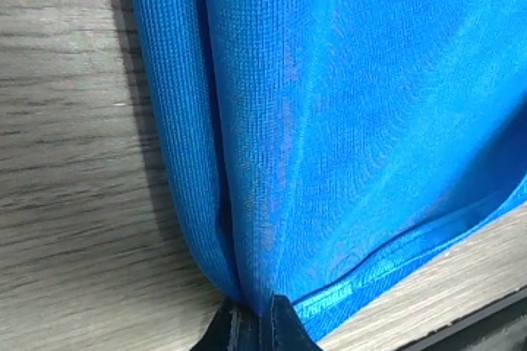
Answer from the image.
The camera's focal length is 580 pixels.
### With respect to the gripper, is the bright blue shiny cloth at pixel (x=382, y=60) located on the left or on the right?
right

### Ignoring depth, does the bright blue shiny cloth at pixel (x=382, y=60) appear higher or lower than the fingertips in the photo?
higher

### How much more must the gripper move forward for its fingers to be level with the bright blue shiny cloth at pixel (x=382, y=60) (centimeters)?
approx. 2.3 cm

